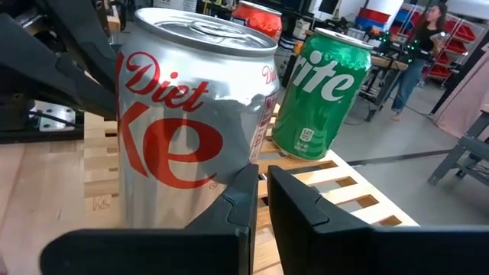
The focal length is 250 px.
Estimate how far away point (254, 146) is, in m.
0.11
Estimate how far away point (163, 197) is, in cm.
10.9
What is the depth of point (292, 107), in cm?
24.1
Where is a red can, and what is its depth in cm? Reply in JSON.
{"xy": [254, 15], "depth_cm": 28.2}
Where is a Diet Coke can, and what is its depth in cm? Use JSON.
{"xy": [197, 81], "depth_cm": 8.9}
